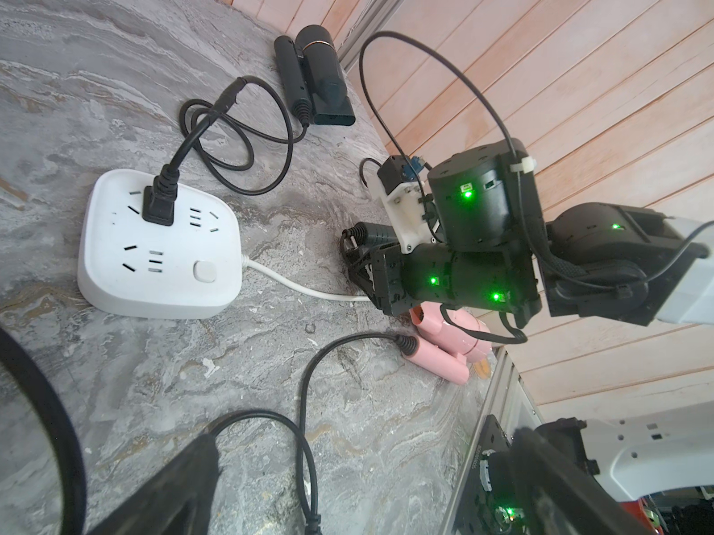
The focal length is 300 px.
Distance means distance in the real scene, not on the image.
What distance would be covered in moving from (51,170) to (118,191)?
0.165 ft

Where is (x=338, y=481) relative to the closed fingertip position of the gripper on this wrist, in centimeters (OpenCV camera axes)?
(-1.9, 12.2, 16.4)

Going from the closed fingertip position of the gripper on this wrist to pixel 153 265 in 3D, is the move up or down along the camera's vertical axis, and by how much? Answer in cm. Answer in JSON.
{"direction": "up", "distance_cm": 5.4}

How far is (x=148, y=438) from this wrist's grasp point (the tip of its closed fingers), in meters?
0.166

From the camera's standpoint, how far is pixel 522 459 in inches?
3.36

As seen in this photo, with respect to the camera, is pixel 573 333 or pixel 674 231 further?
pixel 573 333

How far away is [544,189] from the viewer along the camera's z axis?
570mm

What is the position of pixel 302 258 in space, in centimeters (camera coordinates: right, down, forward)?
(-6.1, -0.9, 34.1)

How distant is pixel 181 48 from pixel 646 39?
0.660 meters

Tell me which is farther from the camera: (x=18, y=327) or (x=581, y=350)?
(x=581, y=350)

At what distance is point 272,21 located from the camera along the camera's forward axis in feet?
1.815

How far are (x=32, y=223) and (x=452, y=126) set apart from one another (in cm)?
64.3

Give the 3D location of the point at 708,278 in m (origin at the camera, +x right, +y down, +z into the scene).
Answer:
(0.221, 0.006, 0.182)

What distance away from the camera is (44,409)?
0.531 feet

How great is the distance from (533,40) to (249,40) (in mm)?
480

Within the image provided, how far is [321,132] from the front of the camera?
0.485m

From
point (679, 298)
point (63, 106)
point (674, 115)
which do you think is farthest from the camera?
point (674, 115)

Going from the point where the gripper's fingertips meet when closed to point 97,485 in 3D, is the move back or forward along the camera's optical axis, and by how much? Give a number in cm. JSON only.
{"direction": "forward", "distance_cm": 6.9}

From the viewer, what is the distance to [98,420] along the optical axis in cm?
17.5

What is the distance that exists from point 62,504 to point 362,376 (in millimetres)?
234

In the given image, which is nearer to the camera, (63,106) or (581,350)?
(63,106)

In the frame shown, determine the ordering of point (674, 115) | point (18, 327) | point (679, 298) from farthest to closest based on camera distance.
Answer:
point (674, 115)
point (679, 298)
point (18, 327)

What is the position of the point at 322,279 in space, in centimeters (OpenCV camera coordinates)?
(-4.0, 1.4, 34.8)

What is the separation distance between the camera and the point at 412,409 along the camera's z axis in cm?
36.4

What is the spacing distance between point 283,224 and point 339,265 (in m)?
0.084

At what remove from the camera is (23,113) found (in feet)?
0.703

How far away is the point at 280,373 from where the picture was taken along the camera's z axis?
26.4cm
